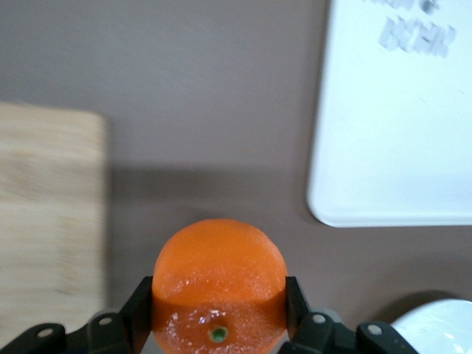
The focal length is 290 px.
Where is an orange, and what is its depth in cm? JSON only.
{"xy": [218, 280], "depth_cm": 12.5}
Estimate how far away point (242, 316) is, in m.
0.123
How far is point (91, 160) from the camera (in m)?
0.223
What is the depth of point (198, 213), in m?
0.269
